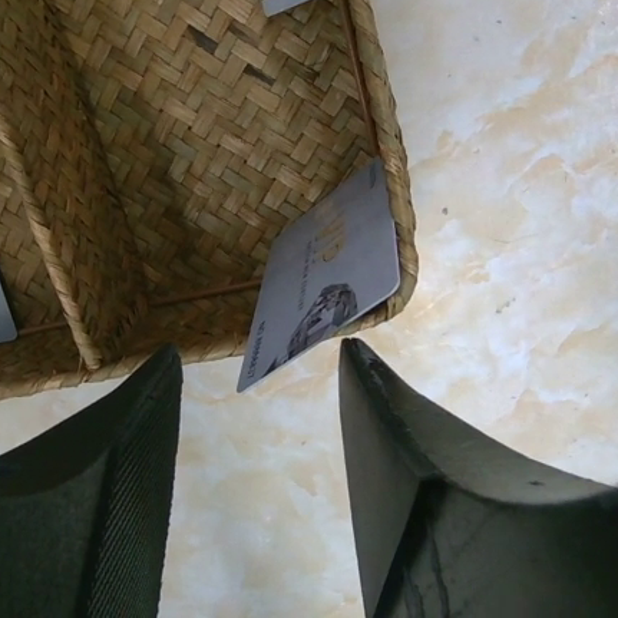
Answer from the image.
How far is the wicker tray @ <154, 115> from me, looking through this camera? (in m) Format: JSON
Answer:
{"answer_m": 0.22}
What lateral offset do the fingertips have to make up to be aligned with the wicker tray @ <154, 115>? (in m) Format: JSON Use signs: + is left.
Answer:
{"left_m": 0.04}
